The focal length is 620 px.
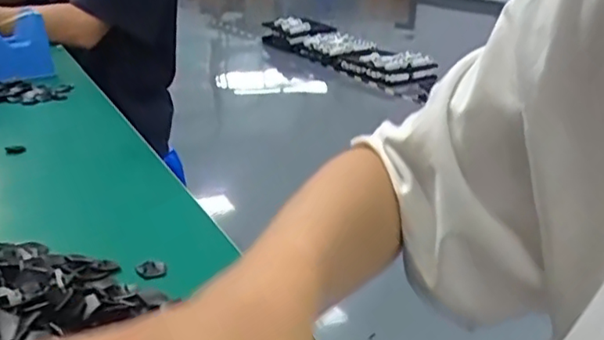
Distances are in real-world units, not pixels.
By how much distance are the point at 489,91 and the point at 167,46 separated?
1096 millimetres

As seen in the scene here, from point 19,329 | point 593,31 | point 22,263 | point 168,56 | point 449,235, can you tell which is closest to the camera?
point 593,31

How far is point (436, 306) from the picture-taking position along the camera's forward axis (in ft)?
1.208

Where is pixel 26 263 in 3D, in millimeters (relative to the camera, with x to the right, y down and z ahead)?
(-164, 56, 369)

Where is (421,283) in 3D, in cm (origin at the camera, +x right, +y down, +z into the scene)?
(6.9, 6.5, 35.8)

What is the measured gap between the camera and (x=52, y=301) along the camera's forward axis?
329mm

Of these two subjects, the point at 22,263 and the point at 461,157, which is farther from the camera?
the point at 22,263

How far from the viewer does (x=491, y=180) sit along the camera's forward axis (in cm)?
32.3

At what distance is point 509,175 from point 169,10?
42.35 inches

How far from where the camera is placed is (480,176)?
0.323 metres

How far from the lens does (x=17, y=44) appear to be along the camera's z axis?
903 millimetres

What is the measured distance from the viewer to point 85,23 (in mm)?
1148

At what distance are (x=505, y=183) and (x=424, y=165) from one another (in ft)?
0.140

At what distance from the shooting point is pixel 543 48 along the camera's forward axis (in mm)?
282

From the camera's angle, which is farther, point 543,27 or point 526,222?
point 526,222

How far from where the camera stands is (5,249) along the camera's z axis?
0.398 metres

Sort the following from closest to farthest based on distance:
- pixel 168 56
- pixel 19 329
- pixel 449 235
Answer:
pixel 19 329 → pixel 449 235 → pixel 168 56

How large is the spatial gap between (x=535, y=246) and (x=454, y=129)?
0.253 ft

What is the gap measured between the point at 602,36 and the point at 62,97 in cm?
68.8

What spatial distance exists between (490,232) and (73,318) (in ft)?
0.741

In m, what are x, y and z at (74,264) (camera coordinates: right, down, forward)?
(-0.143, 0.059, 0.390)

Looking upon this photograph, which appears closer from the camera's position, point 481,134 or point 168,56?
point 481,134

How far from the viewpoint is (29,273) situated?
0.361 m
